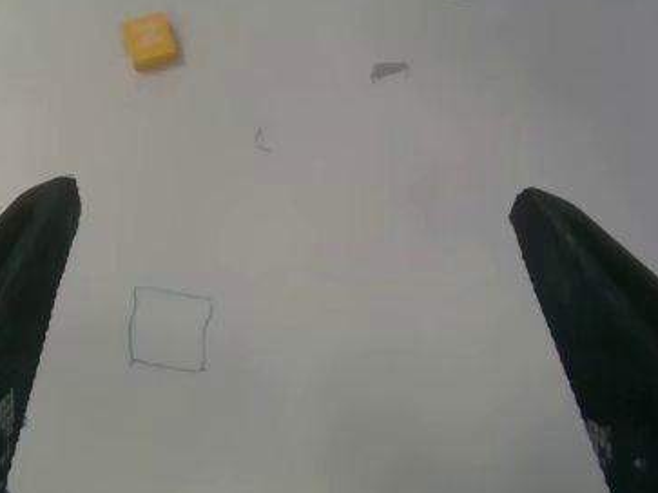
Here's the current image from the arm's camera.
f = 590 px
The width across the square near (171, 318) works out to 5.0cm.
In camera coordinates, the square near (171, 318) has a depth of 37.9cm.
